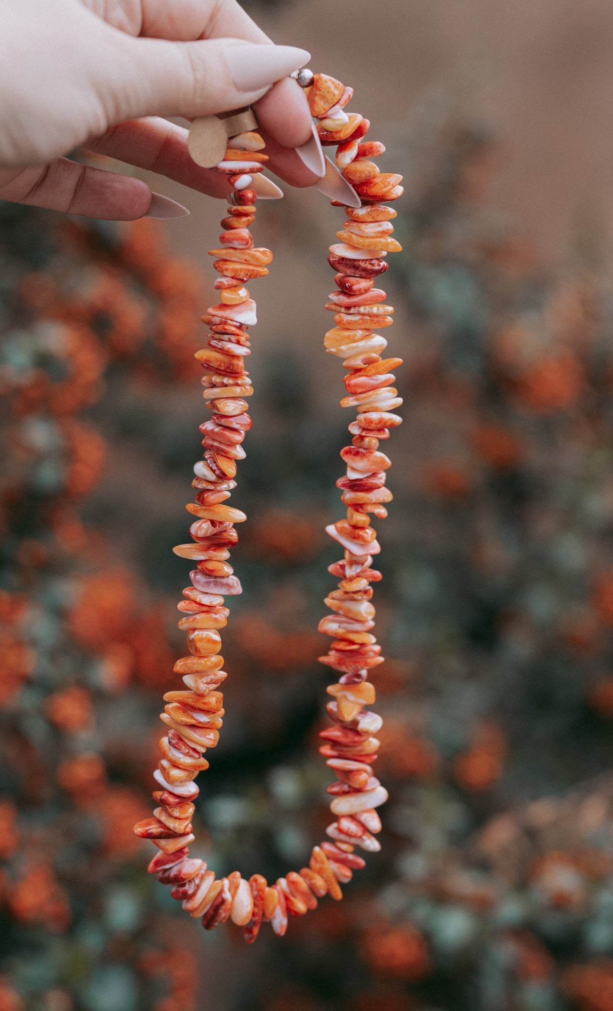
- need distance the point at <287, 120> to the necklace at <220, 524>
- 10.8 cm
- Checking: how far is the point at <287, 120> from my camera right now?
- 27.9 cm
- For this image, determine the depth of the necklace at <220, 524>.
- 28.2 cm
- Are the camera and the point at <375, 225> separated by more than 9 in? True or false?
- True
